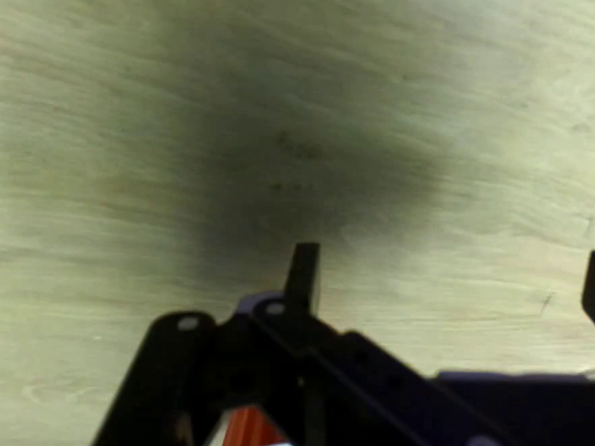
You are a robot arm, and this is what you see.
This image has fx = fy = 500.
[INFO] point (232, 338) depth estimate: 115 mm
[INFO] point (46, 332) depth estimate: 349 mm
[INFO] point (339, 217) depth estimate: 304 mm
[INFO] point (132, 144) depth estimate: 284 mm
[INFO] point (449, 107) depth estimate: 268 mm
[INFO] point (351, 284) depth estimate: 328 mm
[INFO] viewer distance to point (440, 347): 354 mm
[INFO] measured distance point (46, 332) to point (440, 347): 269 mm
